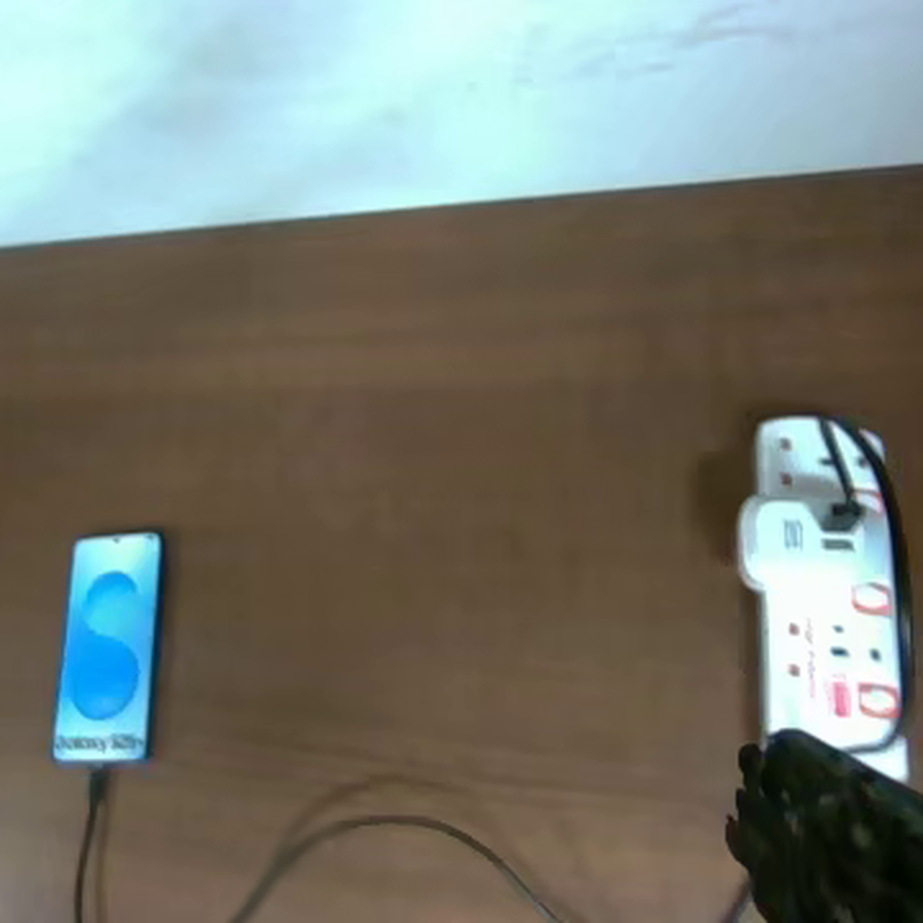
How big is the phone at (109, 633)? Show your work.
Physical span ≈ 15.7 cm
Edges: (100, 762), (116, 535)
Span in pixels = √((116 − 100)² + (762 − 535)²) = 228 px
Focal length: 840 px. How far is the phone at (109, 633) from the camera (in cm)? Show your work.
Distance = focal length × physical span / span in pixels = 840 × 15.7 / 228 = 57.8 cm
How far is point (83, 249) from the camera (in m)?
0.732
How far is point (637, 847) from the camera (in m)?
0.461
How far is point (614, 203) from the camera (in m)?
0.610
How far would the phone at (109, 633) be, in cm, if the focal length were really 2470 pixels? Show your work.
Distance = focal length × physical span / span in pixels = 2470 × 15.7 / 228 = 170.1 cm
